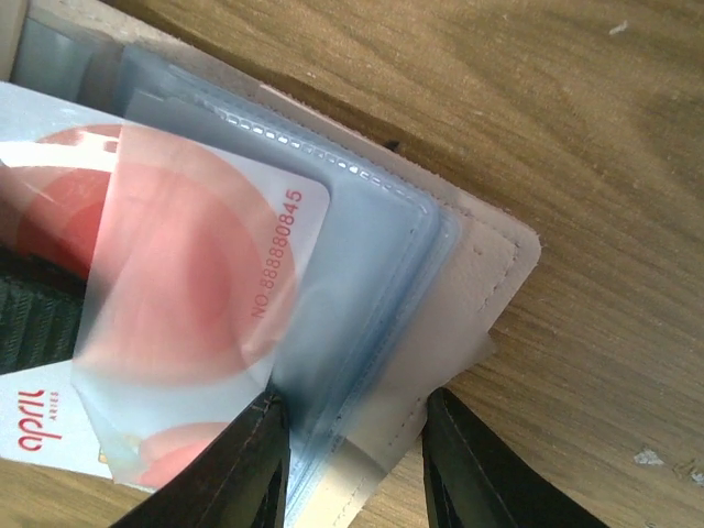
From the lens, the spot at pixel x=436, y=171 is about 8.1 cm away.
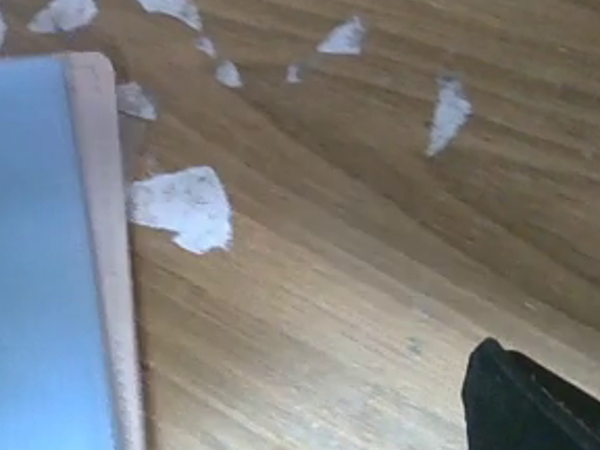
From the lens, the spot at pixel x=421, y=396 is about 16.2 cm away.
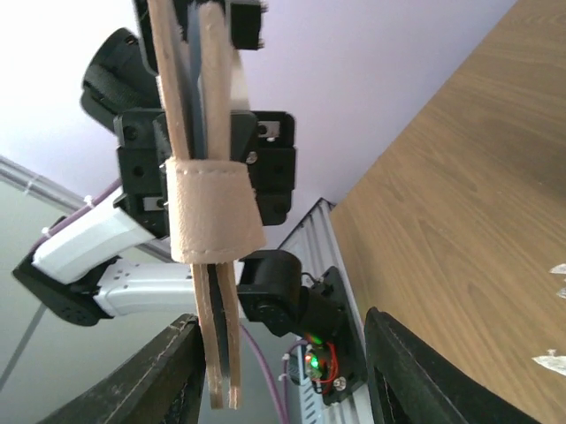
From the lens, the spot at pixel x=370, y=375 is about 9.2 cm away.
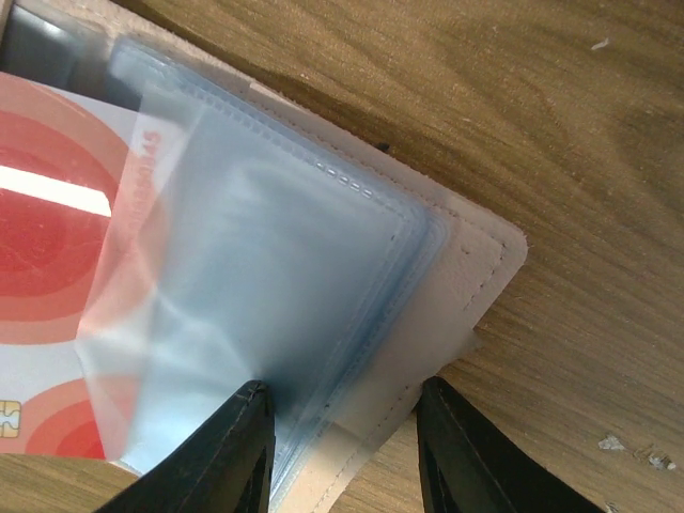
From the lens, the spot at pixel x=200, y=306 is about 8.5 cm away.
